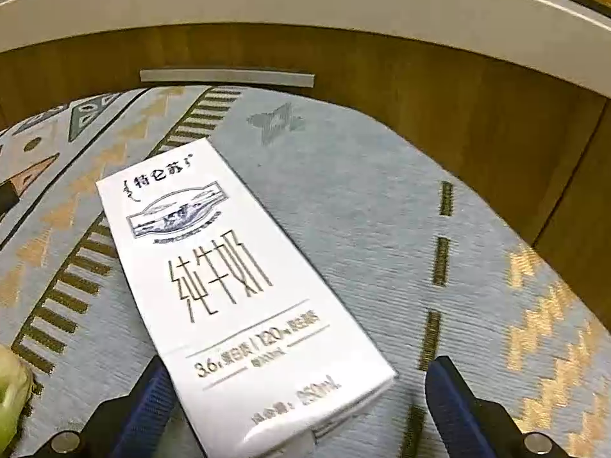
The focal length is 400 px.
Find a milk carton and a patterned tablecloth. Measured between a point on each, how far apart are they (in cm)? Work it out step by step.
Milk carton: pixel (235, 310), depth: about 11.3 cm
Patterned tablecloth: pixel (498, 246), depth: about 17.3 cm
Offset in the image plane: about 11.5 cm
Depth offset = 17.3 - 11.3 = 6.0 cm
Straight-line distance = sqrt(offset in the image plane^2 + depth offset^2) = sqrt(11.5^2 + 6.0^2) = 13.0 cm
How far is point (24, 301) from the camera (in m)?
0.16
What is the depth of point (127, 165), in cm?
21.9
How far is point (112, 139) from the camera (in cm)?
23.9
